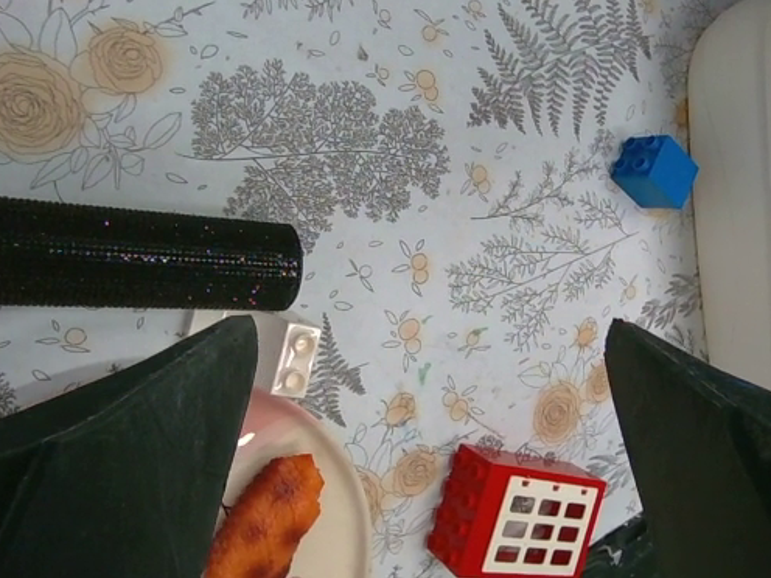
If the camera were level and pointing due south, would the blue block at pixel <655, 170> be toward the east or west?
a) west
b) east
a
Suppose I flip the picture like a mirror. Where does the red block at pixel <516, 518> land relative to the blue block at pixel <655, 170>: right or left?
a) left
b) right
b
